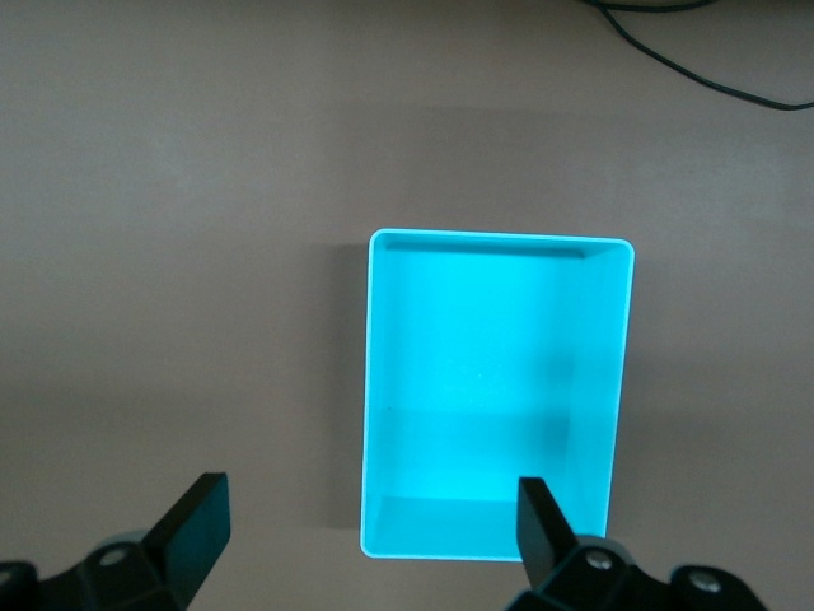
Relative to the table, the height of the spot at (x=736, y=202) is 0.0 cm.
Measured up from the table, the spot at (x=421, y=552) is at 9.5 cm.
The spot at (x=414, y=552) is 9.5 cm above the table.
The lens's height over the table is 55.1 cm.
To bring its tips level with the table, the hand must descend 39.5 cm.
